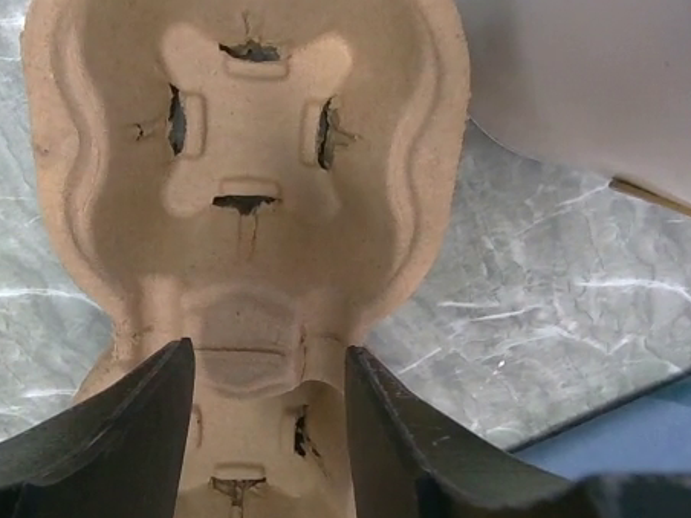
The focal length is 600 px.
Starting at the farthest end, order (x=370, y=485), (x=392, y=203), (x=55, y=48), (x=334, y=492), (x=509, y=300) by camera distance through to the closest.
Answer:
1. (x=509, y=300)
2. (x=334, y=492)
3. (x=392, y=203)
4. (x=55, y=48)
5. (x=370, y=485)

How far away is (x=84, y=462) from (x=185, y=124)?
0.422 feet

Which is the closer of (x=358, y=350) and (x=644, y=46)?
(x=644, y=46)

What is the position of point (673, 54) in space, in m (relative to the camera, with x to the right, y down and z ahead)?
(0.052, -0.032, 0.101)

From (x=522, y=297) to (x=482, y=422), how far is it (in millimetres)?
59

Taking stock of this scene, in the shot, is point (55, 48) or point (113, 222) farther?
point (113, 222)

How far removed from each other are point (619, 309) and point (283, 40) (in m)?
0.17

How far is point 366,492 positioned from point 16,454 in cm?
6.1

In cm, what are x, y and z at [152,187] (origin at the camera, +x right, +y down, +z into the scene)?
(-5.8, -2.2, 17.7)

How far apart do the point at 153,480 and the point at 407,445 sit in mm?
51

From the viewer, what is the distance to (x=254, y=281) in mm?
164

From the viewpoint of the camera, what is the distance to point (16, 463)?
6.9 centimetres

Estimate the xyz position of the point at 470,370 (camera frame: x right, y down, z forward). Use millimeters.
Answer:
(52, 47, 254)

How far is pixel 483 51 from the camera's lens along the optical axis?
18.1 centimetres

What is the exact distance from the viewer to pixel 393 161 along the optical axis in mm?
156

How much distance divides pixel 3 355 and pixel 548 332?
222 millimetres

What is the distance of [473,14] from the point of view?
0.18 m

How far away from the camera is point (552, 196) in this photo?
0.773 feet

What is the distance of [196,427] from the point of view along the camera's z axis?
0.705ft

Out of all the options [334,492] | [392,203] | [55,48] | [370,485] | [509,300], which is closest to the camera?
[370,485]

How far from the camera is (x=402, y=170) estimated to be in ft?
0.51

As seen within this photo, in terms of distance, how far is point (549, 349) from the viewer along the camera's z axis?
256mm

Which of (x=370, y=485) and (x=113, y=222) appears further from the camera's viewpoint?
(x=113, y=222)
